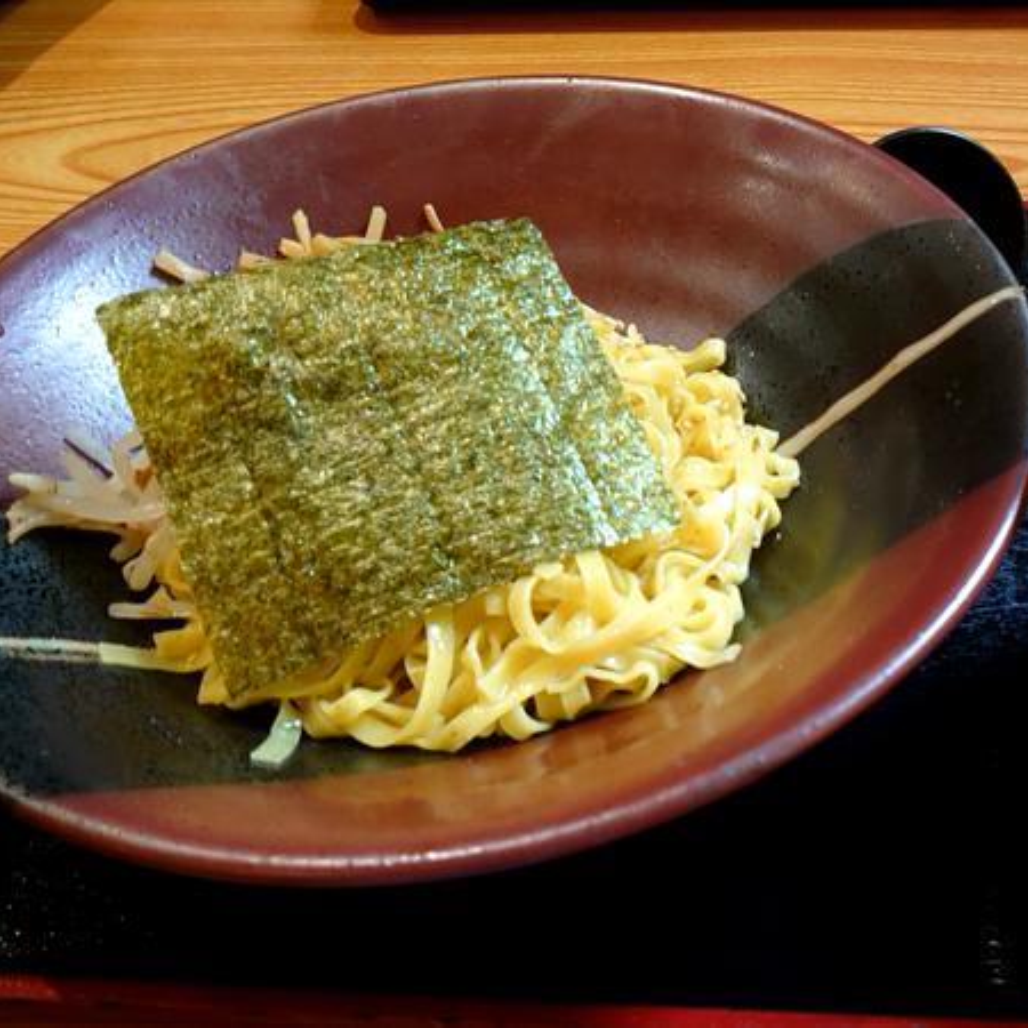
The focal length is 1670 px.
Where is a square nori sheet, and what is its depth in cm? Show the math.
Position in the image: (378, 435)
Edges: (158, 467), (624, 403)
Size in the image = sqrt((624 - 158)**2 + (467 - 403)**2) = 470 px
Real size ~ 9.8 cm
Depth = focal length * real size / size in the image = 1670 * 9.8 / 470 = 34.8 cm
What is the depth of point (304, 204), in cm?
41.0
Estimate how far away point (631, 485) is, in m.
0.356
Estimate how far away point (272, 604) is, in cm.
33.4
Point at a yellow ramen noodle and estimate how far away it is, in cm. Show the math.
Position in the image: (508, 624)
Edges: (110, 611), (775, 521)
Size in the image = sqrt((775 - 110)**2 + (611 - 521)**2) = 671 px
Real size ~ 13.9 cm
Depth = focal length * real size / size in the image = 1670 * 13.9 / 671 = 34.6 cm
